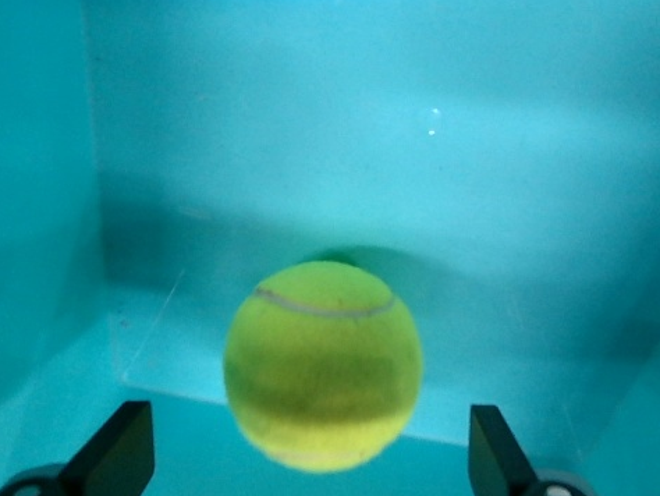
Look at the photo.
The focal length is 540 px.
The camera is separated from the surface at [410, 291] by 206 mm.
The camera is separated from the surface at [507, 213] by 184 mm.
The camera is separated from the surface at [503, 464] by 118 mm.
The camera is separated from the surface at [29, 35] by 142 mm.
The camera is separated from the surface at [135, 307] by 225 mm.
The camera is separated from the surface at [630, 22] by 146 mm.
